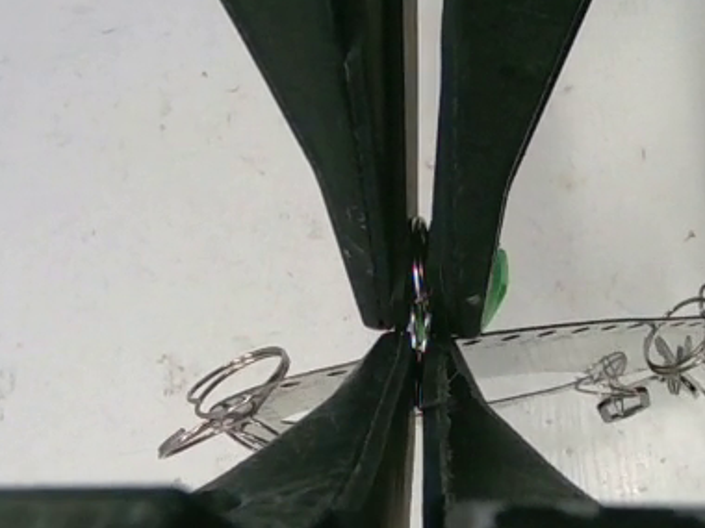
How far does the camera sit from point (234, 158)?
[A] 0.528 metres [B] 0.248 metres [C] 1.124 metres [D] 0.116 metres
A
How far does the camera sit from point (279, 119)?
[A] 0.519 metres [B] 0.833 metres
A
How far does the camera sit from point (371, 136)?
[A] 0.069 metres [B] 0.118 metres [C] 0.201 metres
B
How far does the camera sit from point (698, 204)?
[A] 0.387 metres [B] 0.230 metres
A
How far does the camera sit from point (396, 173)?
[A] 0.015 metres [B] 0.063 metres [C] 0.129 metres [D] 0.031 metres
C
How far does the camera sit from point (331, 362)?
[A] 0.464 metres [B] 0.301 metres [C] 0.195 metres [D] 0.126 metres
A
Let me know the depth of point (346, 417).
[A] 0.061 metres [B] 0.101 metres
B
